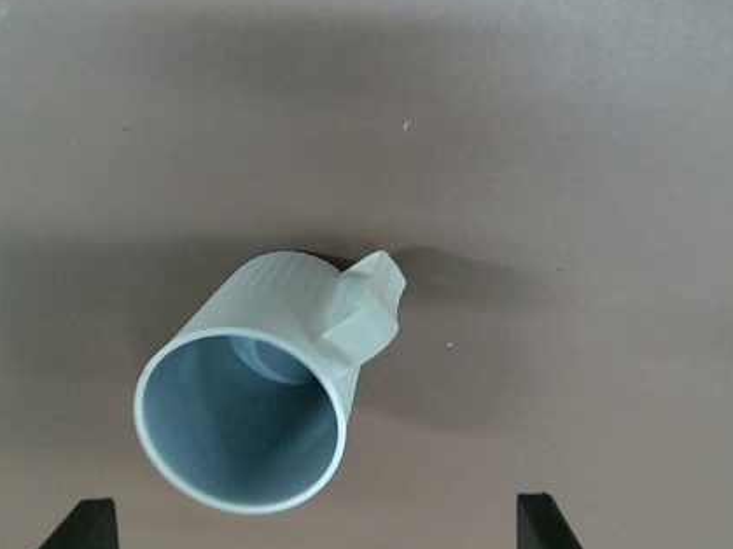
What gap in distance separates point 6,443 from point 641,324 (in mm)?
368

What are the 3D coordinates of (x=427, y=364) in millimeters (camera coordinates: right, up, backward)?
(32, -47, -353)

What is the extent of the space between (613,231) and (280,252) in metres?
0.160

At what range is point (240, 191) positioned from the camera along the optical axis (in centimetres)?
33.2

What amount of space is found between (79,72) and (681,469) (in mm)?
364

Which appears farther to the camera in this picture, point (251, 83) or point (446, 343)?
point (446, 343)

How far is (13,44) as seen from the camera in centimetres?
31.9

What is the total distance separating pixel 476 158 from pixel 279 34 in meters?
0.106

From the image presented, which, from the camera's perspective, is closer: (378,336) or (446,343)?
(378,336)

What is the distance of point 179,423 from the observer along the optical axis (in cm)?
29.5

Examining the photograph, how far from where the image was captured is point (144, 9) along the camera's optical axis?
30.6cm

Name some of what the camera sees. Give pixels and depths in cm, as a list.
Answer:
- cup (266,389): 35.6 cm

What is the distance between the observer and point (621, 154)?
0.994 ft

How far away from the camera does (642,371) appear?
0.339 meters

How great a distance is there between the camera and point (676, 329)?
329 mm

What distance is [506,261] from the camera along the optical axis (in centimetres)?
32.7

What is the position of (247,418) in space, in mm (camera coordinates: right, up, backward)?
(-58, -70, -329)

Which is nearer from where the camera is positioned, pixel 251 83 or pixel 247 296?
pixel 247 296
